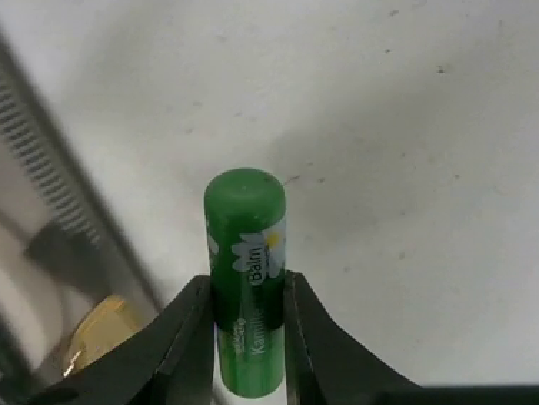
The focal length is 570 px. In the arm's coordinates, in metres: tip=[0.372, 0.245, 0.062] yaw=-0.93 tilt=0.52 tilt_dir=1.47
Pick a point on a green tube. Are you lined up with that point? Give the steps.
Green tube: pixel (243, 201)
Spot straight below the gripper: (291, 229)
Offset right in the picture ≈ 0.006 m (as if seen from straight overhead; perspective puts the point's pixel left of the landing spot)
Offset up in the picture ≈ 0.035 m
Picture right, in the arm's axes = (cos(yaw), sin(yaw)) = (cos(-0.93), sin(-0.93)) = (0.598, -0.802)
Picture up, in the arm's axes = (-sin(yaw), cos(yaw)) = (0.802, 0.598)
Move = offset right × picture right + offset up × picture up = 0.006 × (0.598, -0.802) + 0.035 × (0.802, 0.598) = (0.032, 0.016) m
New position = tip + move = (0.372, 0.245) + (0.032, 0.016) = (0.404, 0.261) m
Length of the move = √(0.032² + 0.016²) = 0.036 m
Lined up (within 0.02 m)? 0.036 ≥ 0.02, so no
